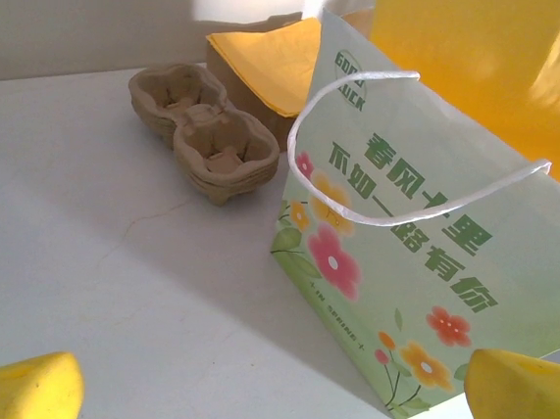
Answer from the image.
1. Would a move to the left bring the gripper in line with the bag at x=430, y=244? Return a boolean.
false
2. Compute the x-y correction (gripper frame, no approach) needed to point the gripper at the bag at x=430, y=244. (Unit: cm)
right by 9.2 / down by 3.3
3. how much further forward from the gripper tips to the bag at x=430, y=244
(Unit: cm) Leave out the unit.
12.8
